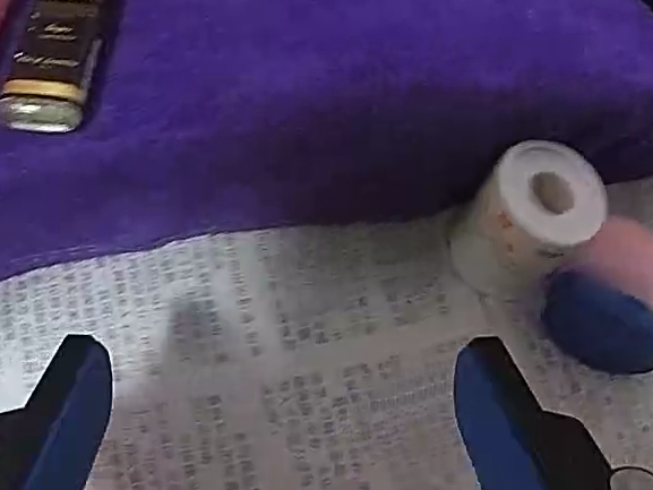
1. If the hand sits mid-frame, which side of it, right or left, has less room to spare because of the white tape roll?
right
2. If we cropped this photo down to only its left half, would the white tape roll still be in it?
no
